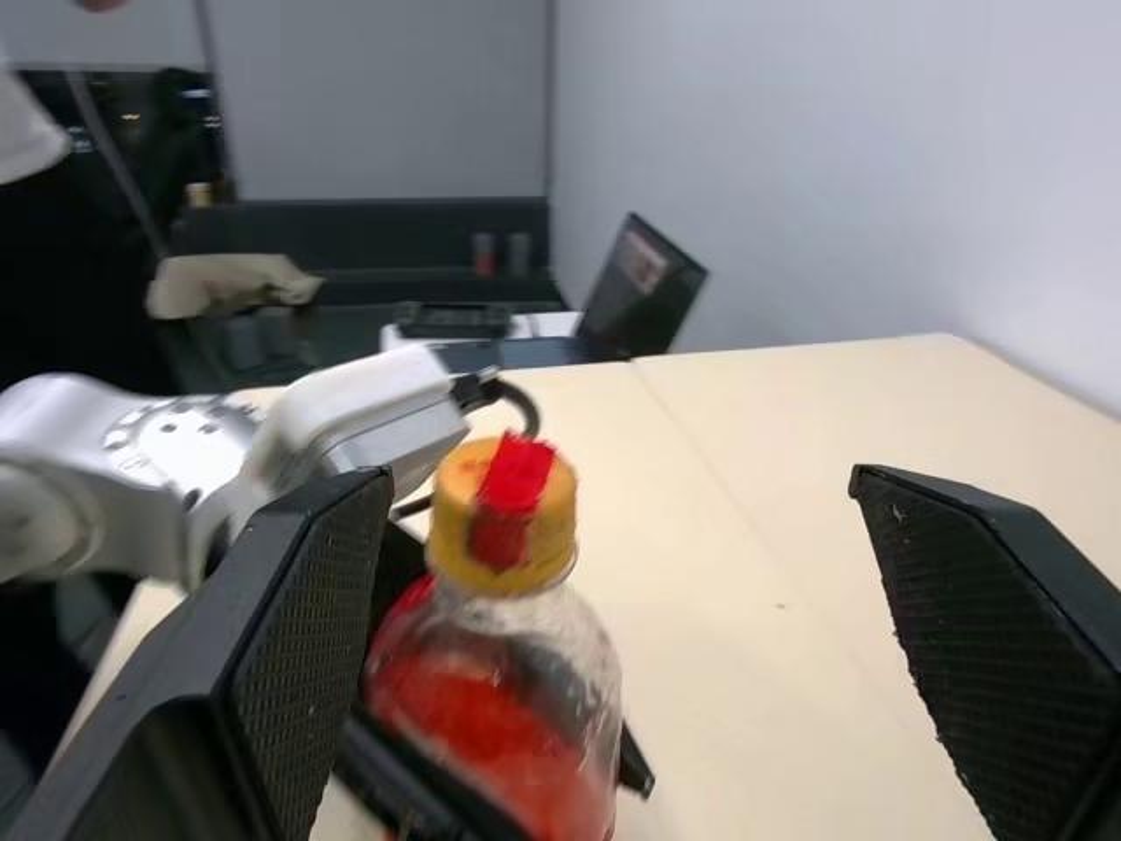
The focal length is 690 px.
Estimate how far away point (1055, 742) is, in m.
0.06
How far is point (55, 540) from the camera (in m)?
0.23
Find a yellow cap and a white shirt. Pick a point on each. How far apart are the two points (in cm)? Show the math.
Yellow cap: at (535, 535), depth: about 13.6 cm
White shirt: at (32, 144), depth: about 69.9 cm
Offset in the image plane: about 61.4 cm
Depth offset = 69.9 - 13.6 = 56.3 cm
Total distance = sqrt(offset in the image plane^2 + depth offset^2) = sqrt(61.4^2 + 56.3^2) = 83.3 cm
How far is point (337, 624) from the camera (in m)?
0.08
